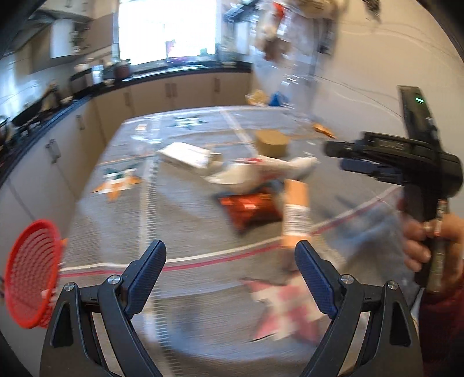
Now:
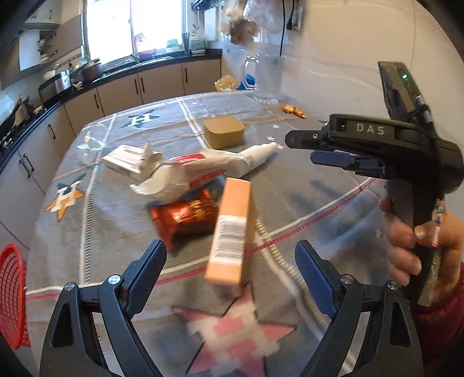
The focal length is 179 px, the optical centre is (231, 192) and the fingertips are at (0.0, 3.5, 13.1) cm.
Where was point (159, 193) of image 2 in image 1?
[237, 185]
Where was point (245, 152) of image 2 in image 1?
[293, 162]
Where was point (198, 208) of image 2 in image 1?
[264, 200]
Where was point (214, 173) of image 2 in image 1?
[272, 175]
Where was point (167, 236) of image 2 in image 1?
[240, 221]
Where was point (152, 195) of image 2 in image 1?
[229, 186]
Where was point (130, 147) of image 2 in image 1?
[188, 145]
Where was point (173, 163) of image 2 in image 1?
[248, 162]
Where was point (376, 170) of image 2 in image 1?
[393, 176]
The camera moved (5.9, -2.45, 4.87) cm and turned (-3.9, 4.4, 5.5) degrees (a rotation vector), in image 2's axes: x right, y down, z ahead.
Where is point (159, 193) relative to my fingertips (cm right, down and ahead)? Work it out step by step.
In image 1: (237, 185)
Lens distortion: small
With the camera's turn undone = (237, 185) rotated by (3.9, -4.4, -5.5) degrees = (222, 173)
Shift in x = 222 - 159 = 63 px
Pixels from centre = 222 - 231 = -9 px
Depth = (focal length * move right - pixels from centre * move ahead) / shift = (179 * 5.9 - (-9) * 4.87) / 63 = (1056.1 - (-43.83)) / 63 = 1099.93 / 63 = 17.5 cm
Right of the camera ~ -7.4 cm
Down from the camera ~ 0.1 cm
Offset = (right, down, depth) - fingertips = (-7.4, 0.1, 17.5) - (0.0, 3.5, 13.1) = (-7.4, -3.4, 4.4) cm
Between the fingers? no
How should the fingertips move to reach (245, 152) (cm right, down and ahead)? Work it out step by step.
In image 1: (293, 162)
Lens distortion: too large to triangulate
Depth ~ 24.0 cm
Right of the camera ~ 2.0 cm
Down from the camera ~ -5.5 cm
Offset = (right, down, depth) - fingertips = (2.0, -5.5, 24.0) - (0.0, 3.5, 13.1) = (2.0, -9.0, 10.9) cm
Between the fingers? no
